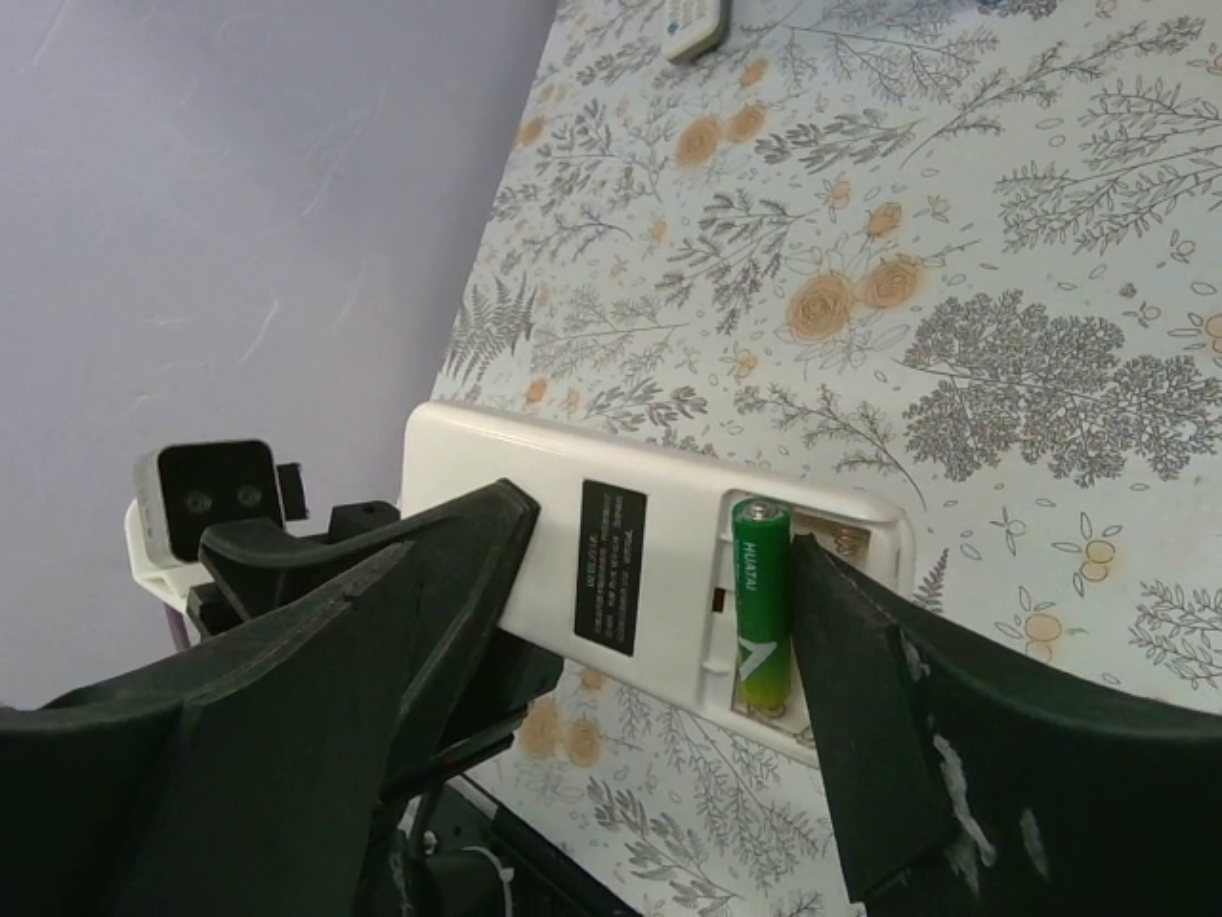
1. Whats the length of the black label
Roughly 3.6 cm at its longest.
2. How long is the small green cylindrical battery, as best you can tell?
close to 4.1 cm
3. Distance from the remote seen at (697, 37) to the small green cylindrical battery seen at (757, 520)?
Looks like 49.1 cm.
